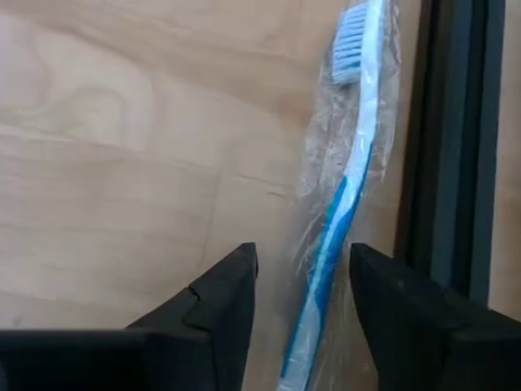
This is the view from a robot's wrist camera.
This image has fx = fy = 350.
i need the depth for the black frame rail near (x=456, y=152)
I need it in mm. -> About 100 millimeters.
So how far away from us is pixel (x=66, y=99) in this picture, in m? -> About 0.101 meters.
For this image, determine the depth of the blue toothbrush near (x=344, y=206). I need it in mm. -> About 95 millimeters.
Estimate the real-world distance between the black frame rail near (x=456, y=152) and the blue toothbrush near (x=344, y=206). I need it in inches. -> About 1.5 inches.
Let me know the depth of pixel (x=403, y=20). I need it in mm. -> About 123 millimeters.
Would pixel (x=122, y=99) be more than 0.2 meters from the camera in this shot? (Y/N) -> N.
